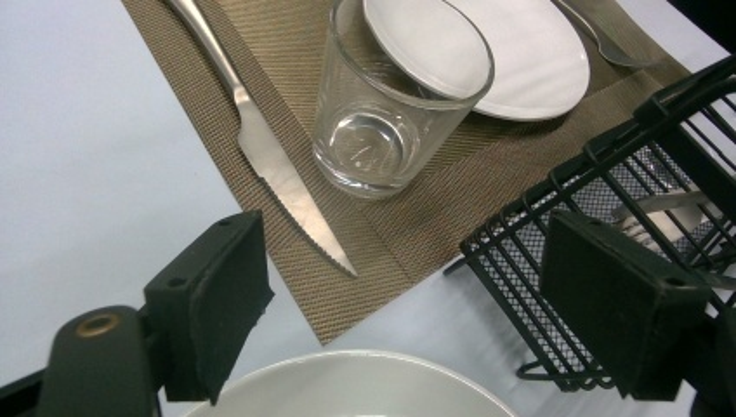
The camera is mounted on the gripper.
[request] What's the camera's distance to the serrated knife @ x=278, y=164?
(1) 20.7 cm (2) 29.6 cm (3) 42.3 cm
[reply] 1
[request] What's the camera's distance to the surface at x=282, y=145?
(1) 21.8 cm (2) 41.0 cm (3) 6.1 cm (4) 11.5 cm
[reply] 1
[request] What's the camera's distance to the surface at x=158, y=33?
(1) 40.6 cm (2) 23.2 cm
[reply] 2
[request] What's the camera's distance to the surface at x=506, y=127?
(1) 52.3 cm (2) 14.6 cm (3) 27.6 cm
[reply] 3
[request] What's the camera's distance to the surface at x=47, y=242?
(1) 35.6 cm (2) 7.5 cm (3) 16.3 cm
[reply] 3
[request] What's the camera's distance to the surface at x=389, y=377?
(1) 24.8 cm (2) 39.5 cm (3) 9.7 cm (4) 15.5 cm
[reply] 4
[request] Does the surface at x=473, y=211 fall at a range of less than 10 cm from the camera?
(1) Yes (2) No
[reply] 2
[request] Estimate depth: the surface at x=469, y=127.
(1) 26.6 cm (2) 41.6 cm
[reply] 1
